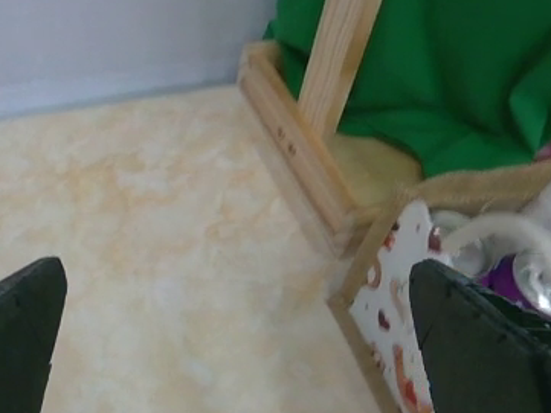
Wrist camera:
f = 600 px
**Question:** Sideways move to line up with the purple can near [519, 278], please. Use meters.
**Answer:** right 0.181 meters

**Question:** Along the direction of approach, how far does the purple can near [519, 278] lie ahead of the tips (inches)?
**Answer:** 5.0 inches

